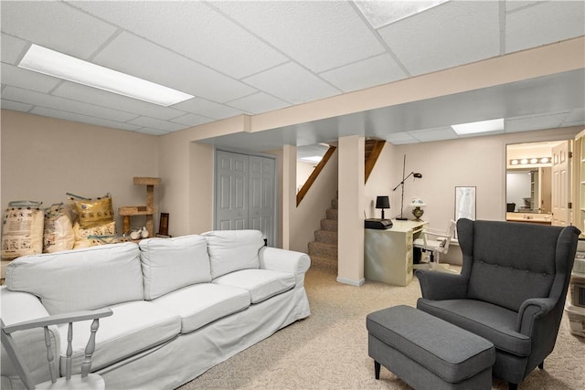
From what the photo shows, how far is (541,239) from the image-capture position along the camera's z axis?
2092 millimetres

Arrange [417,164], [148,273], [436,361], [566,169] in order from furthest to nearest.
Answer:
[417,164] → [566,169] → [148,273] → [436,361]

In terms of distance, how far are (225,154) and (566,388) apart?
482cm

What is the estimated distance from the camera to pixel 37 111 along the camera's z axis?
357 cm

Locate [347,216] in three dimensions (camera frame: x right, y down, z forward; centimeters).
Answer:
(79, 31, 412)

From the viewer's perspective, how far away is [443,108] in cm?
282

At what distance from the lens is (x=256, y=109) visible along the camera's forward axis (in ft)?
11.8

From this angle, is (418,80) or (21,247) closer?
(418,80)

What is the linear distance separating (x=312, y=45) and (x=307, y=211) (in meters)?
3.60

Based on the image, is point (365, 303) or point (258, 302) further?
point (365, 303)

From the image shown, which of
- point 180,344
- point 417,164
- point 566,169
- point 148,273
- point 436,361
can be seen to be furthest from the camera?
point 417,164

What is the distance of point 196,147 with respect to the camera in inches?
182

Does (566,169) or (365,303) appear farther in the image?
(566,169)

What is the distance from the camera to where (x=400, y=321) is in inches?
74.4

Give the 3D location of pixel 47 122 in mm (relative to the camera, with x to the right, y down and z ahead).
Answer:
(-3229, -950, 3799)

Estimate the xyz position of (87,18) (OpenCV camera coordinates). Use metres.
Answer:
(-1.24, -1.07, 1.75)

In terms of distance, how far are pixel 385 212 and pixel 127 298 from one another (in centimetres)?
471

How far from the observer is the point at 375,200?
536 centimetres

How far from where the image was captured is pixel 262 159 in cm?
588

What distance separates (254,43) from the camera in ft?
6.62

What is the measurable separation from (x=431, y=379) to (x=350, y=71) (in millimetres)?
2283

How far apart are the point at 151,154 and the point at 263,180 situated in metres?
2.10

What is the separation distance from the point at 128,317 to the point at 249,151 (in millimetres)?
4021
